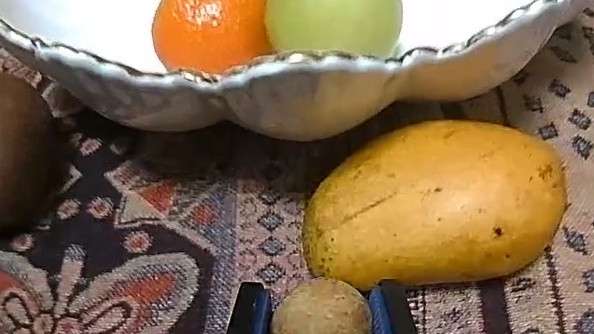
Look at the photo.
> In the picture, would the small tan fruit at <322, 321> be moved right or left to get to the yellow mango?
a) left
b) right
b
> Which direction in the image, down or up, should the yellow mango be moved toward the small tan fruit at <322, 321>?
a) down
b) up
a
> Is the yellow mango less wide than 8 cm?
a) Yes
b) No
a
